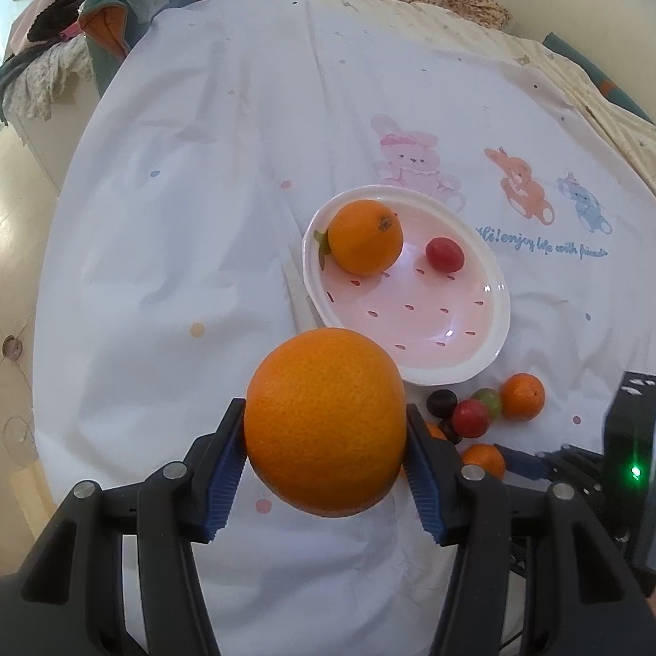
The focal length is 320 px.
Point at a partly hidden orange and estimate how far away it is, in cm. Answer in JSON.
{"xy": [325, 399], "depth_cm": 8.7}
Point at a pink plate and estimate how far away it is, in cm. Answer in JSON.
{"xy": [442, 328], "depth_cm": 27.7}
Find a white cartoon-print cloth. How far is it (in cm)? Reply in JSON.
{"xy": [249, 109], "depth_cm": 31.6}
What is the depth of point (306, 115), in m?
0.331
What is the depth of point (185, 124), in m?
0.283
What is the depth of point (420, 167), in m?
0.345
